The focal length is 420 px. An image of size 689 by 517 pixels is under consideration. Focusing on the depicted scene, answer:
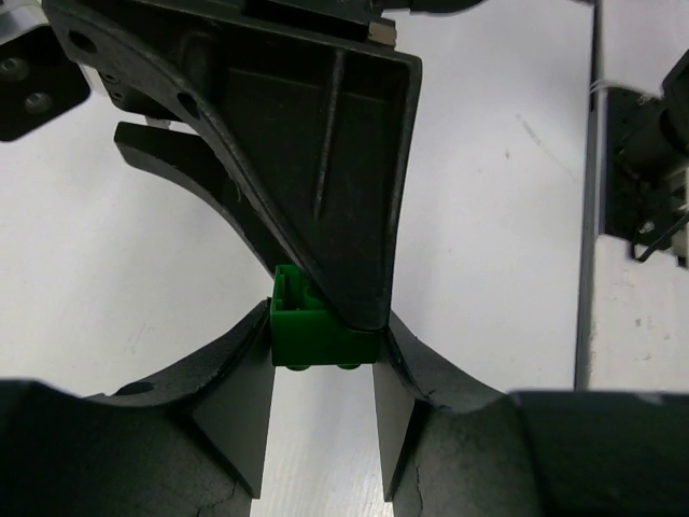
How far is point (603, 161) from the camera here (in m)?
0.46

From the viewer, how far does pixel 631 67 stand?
1.675 feet

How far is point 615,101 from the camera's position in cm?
48.5

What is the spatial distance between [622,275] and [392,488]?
0.42 metres

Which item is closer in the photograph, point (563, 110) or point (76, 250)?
point (76, 250)

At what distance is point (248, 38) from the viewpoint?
0.11 meters

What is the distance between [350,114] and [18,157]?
1.312 ft

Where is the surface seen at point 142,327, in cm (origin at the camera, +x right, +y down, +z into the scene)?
(-16.8, 5.6, 35.1)

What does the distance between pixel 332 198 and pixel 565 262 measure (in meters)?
0.38

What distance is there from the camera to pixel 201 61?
11.2 centimetres

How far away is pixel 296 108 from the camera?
12.2 cm

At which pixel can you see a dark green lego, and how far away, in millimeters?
(318, 334), 128 millimeters

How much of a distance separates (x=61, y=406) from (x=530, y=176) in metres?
0.48

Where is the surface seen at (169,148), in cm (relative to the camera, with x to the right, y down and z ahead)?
(-6.8, -4.5, 16.5)

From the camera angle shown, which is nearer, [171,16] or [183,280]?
[171,16]

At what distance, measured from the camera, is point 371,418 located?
35.3cm

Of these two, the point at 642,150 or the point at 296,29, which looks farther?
the point at 642,150

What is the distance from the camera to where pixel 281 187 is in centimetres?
11.7
